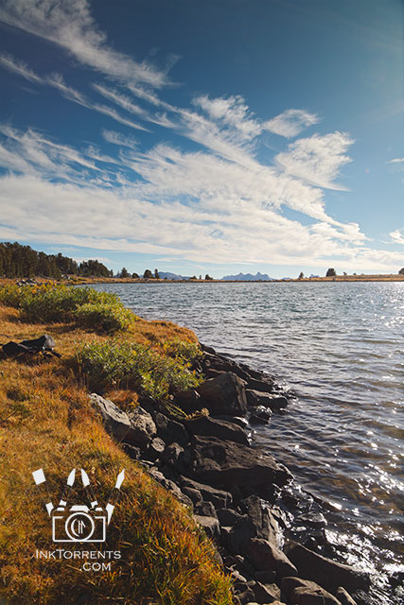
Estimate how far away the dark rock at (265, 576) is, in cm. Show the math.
Endpoints: (254, 577), (276, 577)
Actual size ~ 39.2 cm
Size in the image = 276 - 254 = 22 px
Focal length ~ 290 px
Depth = focal length * actual size / size in the image = 290 * 39.2 / 22 = 516.7 cm
